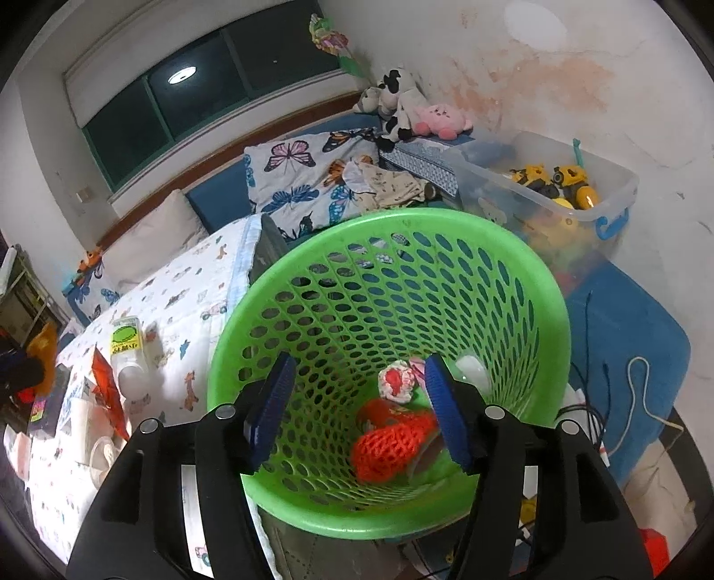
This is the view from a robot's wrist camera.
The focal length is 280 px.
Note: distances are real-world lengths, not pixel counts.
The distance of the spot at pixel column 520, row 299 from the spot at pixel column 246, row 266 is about 38 centimetres.
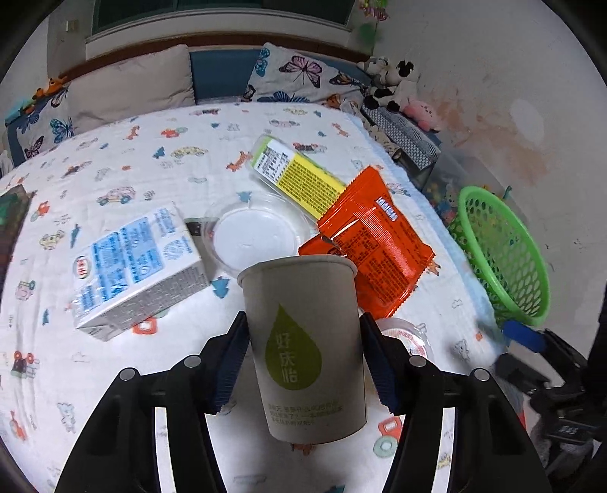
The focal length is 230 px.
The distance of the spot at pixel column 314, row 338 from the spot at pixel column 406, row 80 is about 145 centimetres.
